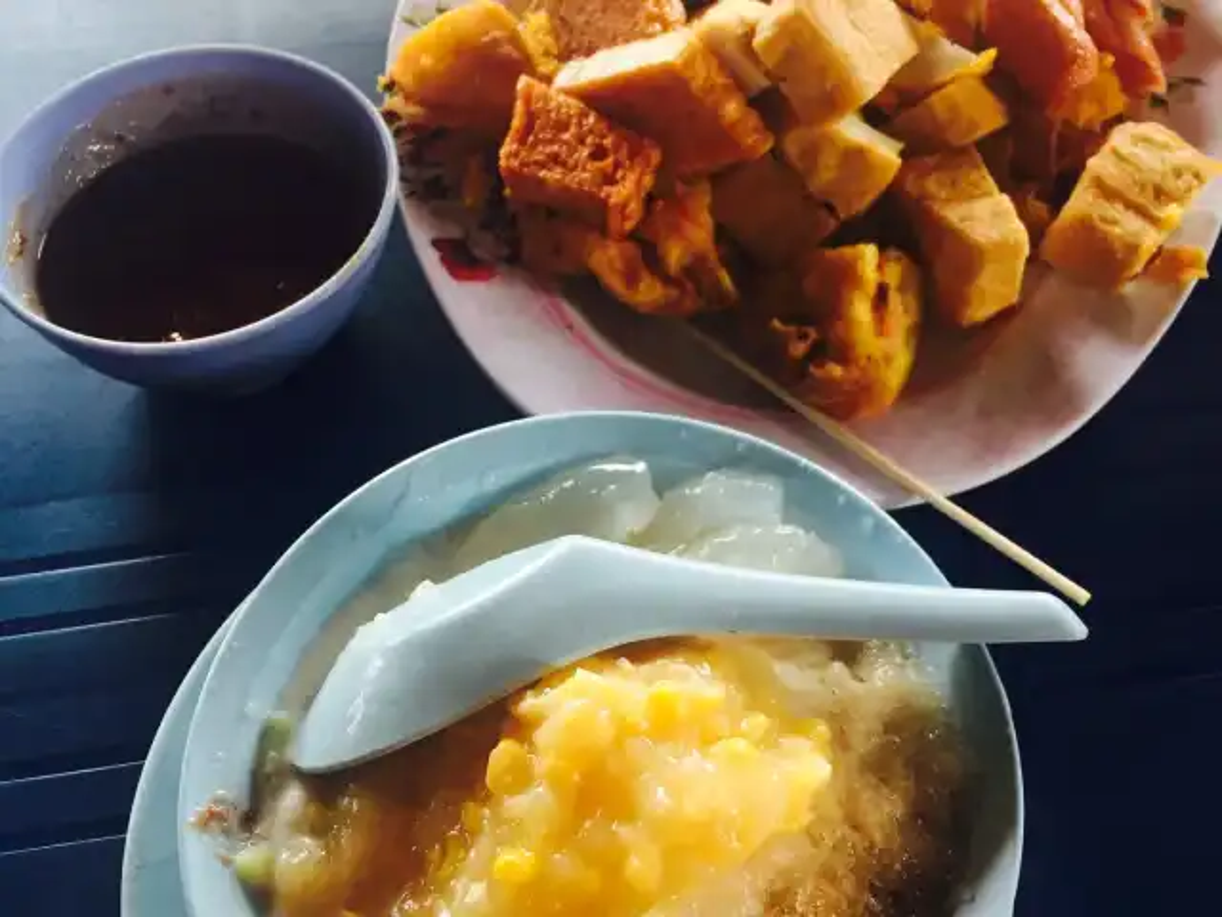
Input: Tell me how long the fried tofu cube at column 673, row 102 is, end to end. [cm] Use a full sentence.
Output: The actual length of the fried tofu cube at column 673, row 102 is close to 4.8 cm.
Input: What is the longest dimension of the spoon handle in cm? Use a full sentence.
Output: The estimated length of the spoon handle is 9.5 cm.
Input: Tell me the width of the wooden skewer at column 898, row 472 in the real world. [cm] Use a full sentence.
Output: In reality, the wooden skewer at column 898, row 472 is 0.3 cm wide.
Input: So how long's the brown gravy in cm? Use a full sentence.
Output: Tip to tip, the brown gravy measures about 7.6 cm.
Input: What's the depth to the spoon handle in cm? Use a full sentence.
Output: The camera is separated from the spoon handle by 32.0 cm.
